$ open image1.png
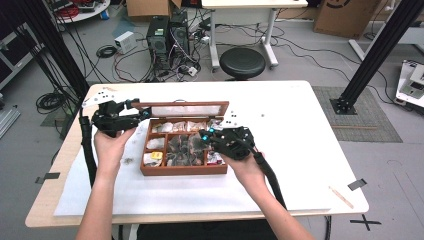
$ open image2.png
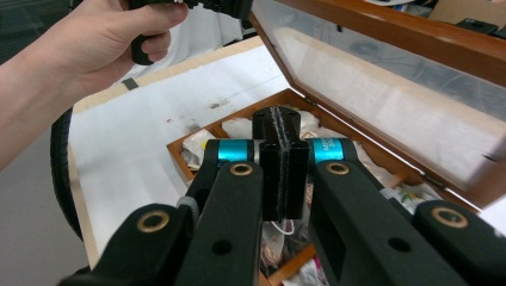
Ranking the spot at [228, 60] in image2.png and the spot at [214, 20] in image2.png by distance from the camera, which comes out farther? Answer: The spot at [214, 20] in image2.png.
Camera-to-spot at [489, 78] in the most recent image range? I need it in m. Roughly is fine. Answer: 0.11 meters.
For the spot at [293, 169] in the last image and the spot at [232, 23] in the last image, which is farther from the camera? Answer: The spot at [232, 23] in the last image.
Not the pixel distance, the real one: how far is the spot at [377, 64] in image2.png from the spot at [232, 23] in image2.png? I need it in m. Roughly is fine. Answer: 1.81 meters.
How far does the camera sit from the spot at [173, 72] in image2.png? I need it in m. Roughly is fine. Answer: 0.54 meters.
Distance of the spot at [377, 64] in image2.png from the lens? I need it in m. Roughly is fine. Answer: 0.17 meters.
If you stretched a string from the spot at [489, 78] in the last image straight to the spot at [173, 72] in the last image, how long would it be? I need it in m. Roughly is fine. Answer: 0.52 meters.
